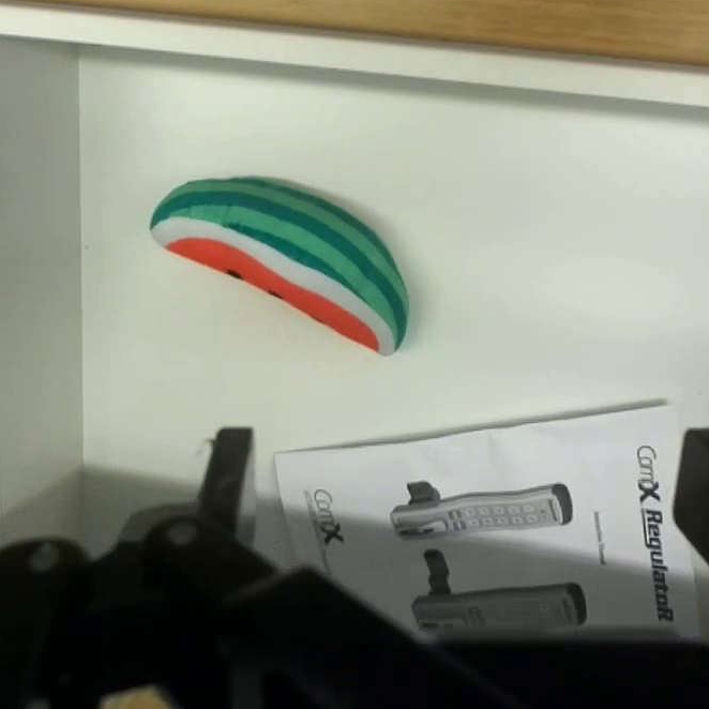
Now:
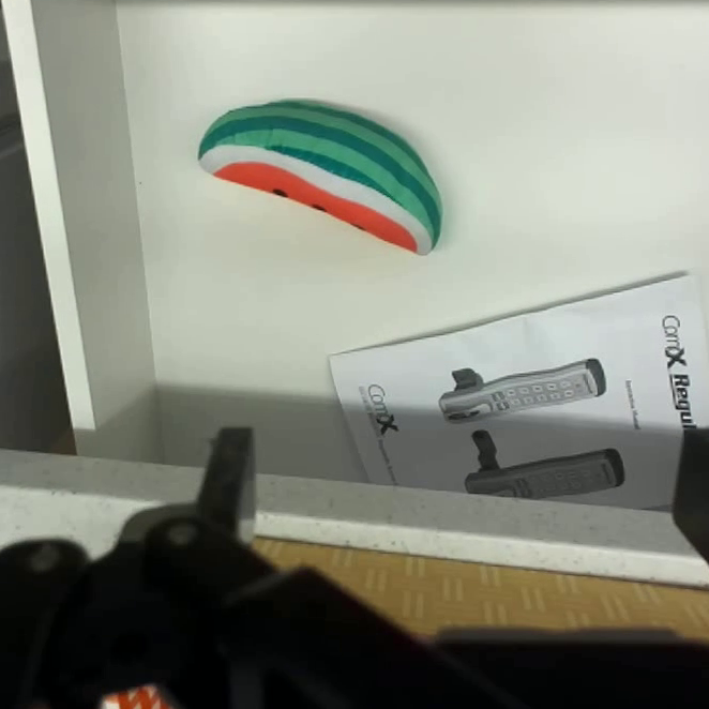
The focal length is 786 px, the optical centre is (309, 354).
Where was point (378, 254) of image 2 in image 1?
[336, 350]
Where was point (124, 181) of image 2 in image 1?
[68, 244]
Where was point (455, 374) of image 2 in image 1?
[411, 486]
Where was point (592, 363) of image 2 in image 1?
[559, 489]
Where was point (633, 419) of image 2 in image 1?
[599, 553]
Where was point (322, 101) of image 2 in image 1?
[291, 182]
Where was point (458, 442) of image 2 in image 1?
[410, 563]
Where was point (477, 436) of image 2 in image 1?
[429, 555]
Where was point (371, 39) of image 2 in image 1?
[347, 122]
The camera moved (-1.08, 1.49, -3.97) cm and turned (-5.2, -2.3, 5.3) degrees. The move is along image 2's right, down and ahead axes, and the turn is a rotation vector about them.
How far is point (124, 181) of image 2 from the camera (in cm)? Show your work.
In image 1: (68, 244)
Lens distortion: small
Without the rotation = (68, 244) rotated by (5.2, 2.3, -5.3) degrees = (86, 194)
Shift in x = 86 − 124 = -38 px
Pixels from centre = 86 − 309 = -223 px
Depth = (focal length × move right − pixels from centre × move ahead) / shift = (786 × (-1.08) − (-223) × (-3.97)) / (-38) = (-848.88 − 885.31) / (-38) = -1734.19 / (-38) = 45.6 cm
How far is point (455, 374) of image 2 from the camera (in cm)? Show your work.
In image 1: (411, 486)
Lens distortion: small
Without the rotation = (411, 486) rotated by (5.2, 2.3, -5.3) degrees = (450, 403)
Shift in y = 403 − 374 = 29 px
Pixels from centre = 403 − 354 = 49 px
Depth = (focal length × move down − pixels from centre × move ahead) / shift = (786 × 1.49 − 49 × (-3.97)) / 29 = (1171.14 − (-194.53)) / 29 = 1365.67 / 29 = 47.1 cm
